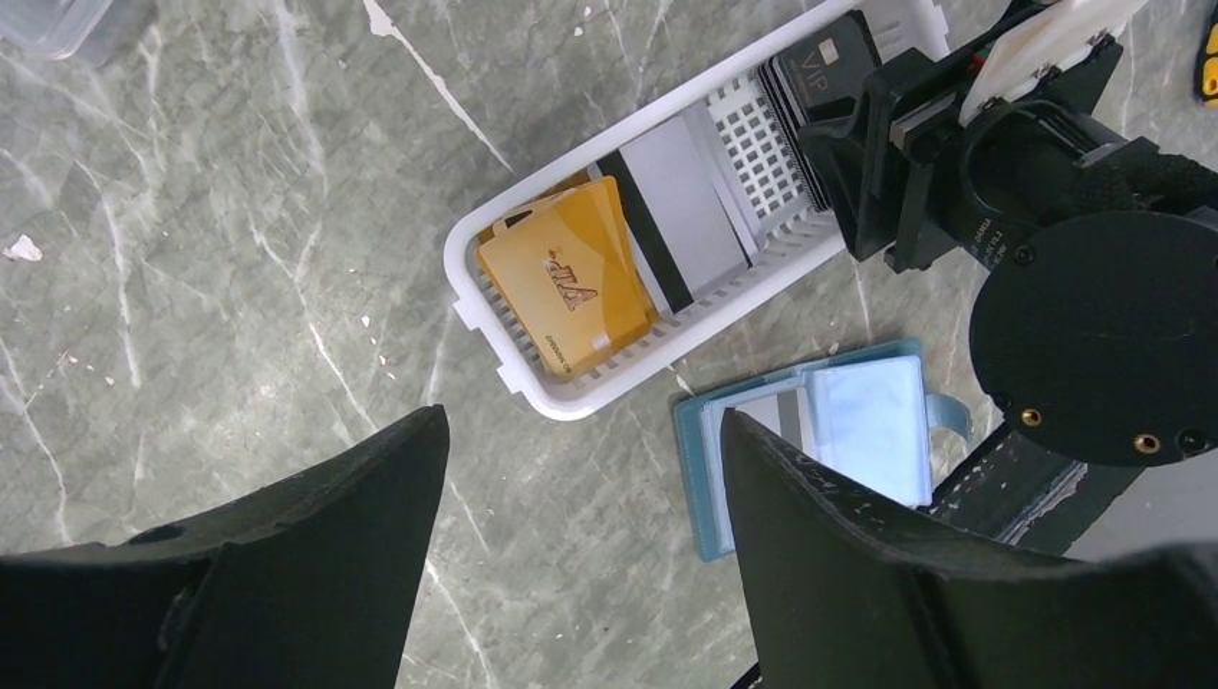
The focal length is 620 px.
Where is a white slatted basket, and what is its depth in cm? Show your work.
Location: (789, 251)
Opposite edges: (659, 99), (781, 288)
Apparent size = sqrt((781 - 659)**2 + (288 - 99)**2) = 225 px
Actual size ~ 10.8 cm
Distance from the camera = focal length * actual size / apparent size = 620 * 10.8 / 225 = 29.8 cm
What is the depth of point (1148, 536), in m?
0.481
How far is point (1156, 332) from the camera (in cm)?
12.8
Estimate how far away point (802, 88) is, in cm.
31.6
